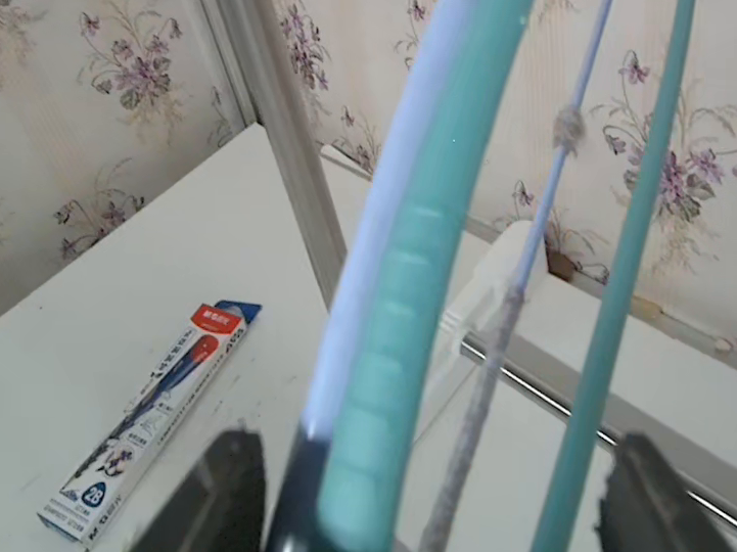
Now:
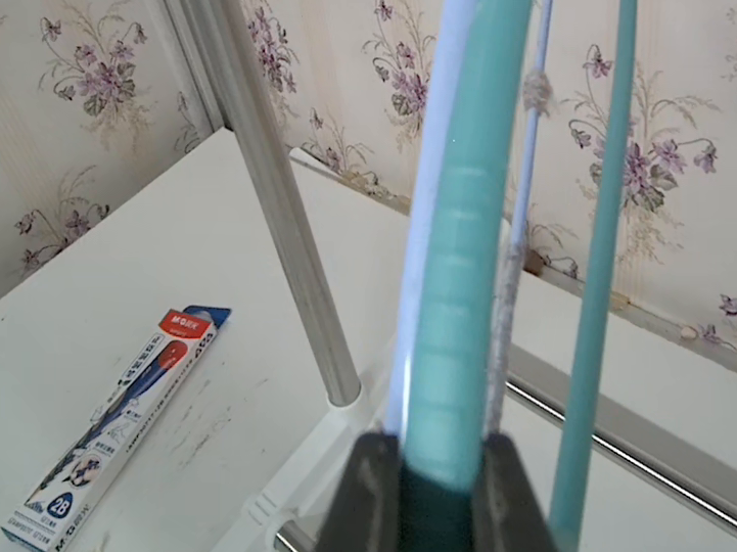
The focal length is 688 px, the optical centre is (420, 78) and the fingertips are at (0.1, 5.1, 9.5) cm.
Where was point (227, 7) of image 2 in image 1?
[260, 8]
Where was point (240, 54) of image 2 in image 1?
[273, 53]
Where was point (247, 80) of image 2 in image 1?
[279, 78]
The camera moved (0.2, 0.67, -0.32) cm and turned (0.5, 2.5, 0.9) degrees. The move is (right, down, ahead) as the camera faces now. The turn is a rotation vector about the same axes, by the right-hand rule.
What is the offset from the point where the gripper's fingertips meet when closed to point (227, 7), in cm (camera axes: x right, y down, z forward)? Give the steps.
Same point in image 1: (260, 8)
Lens distortion: small
Without the rotation = (260, 8) rotated by (-0.5, -2.5, -0.9) degrees = (227, 16)
Parallax in y = 16 - 7 = 9 px, too small to triangulate
Depth by eye ≈ 31.3 cm
Right of the camera ≈ -8.8 cm
Down from the camera ≈ -3.0 cm
From the fingertips = (right, down, depth) - fingertips = (-8.8, -3.0, 31.3) - (0.1, 5.1, 9.5) = (-8.9, -8.1, 21.8) cm
If I closed now, would that point be between the fingertips? no
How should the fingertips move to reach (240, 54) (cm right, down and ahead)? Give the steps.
Same point in image 1: (273, 53)
Lens distortion: small
Without the rotation = (273, 53) rotated by (-0.5, -2.5, -0.9) degrees = (241, 61)
Parallax in y = 61 - 54 = 7 px, too small to triangulate
Depth by eye ≈ 32.5 cm
Right of the camera = (x - centre x) × depth / focal length = (240 - 420) × 32.5 / 688 = -8.5 cm
Down from the camera = (y - centre y) × depth / focal length = (54 - 78) × 32.5 / 688 = -1.1 cm
From the fingertips = (right, down, depth) - fingertips = (-8.5, -1.1, 32.5) - (0.1, 5.1, 9.5) = (-8.6, -6.2, 23.0) cm
If I closed now, would that point be between the fingertips? no
